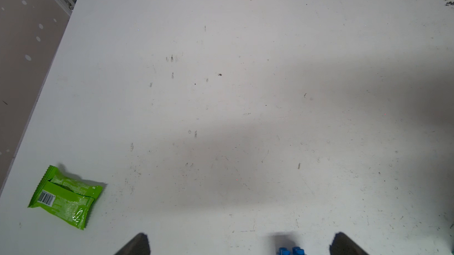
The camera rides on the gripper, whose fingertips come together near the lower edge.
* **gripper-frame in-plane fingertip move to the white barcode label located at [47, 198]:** 25.4 cm left; 9.2 cm down
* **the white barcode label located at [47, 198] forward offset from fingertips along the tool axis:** 12.4 cm
